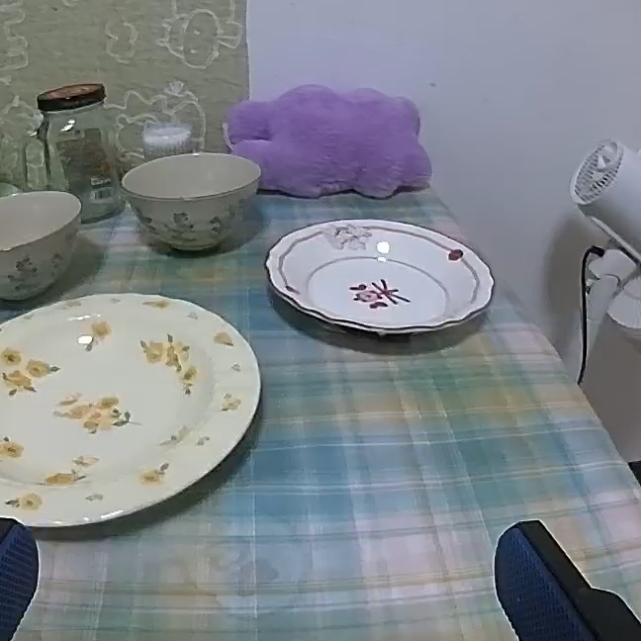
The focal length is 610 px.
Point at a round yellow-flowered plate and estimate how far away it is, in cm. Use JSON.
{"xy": [84, 411], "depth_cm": 37.1}
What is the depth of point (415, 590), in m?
0.271
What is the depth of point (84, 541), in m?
0.297
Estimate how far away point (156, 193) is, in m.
0.563
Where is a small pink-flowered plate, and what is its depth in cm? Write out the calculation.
Location: (376, 276)
Edges: (269, 276), (492, 276)
Apparent span = 492 - 269 = 223 px
True span: about 17.5 cm
Distance = focal length * true span / apparent span = 610 * 17.5 / 223 = 47.9 cm
